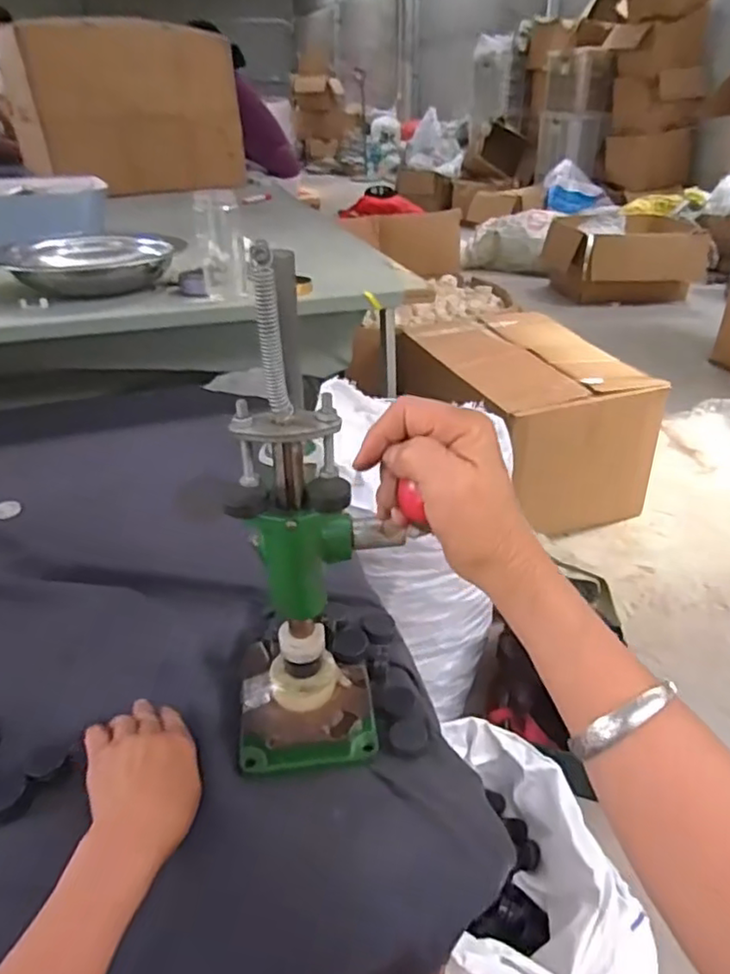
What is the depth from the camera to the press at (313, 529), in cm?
45.8
